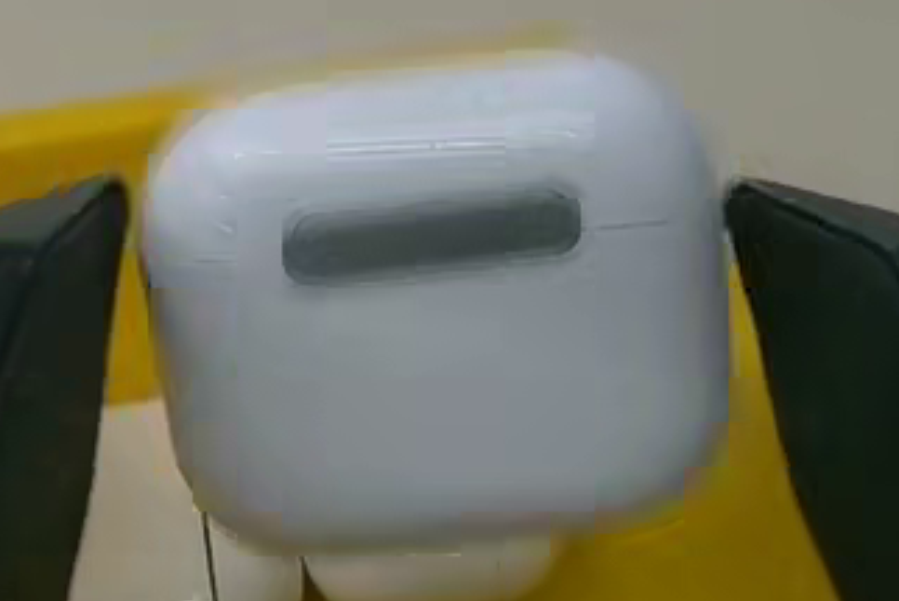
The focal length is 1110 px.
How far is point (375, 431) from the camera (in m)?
0.091
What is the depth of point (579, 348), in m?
0.090
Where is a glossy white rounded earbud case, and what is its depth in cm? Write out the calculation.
Pixel: (436, 325)
Edge pixels: (162, 370), (727, 296)
Span in the image = √((727 - 162)² + (370 - 296)²) = 570 px
Real span ≈ 4.8 cm
Distance from the camera = focal length × real span / span in the image = 1110 × 4.8 / 570 = 9.3 cm
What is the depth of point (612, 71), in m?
0.094
